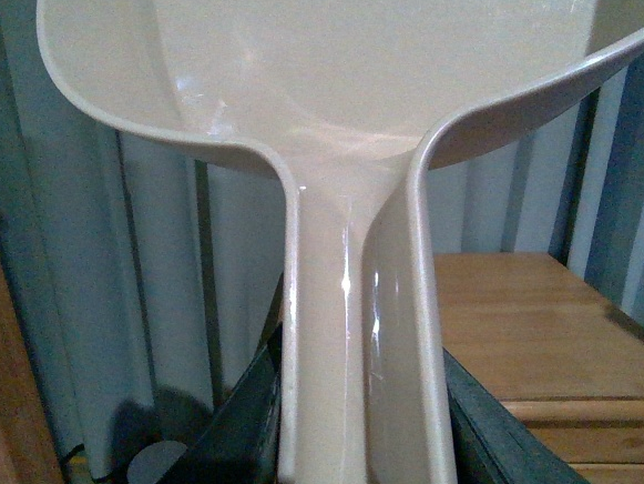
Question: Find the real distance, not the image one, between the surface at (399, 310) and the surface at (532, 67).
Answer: about 12.8 centimetres

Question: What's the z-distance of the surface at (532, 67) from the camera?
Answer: about 16.3 centimetres

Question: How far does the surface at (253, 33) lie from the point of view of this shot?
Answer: about 19.3 centimetres

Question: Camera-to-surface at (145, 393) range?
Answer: about 88.8 centimetres

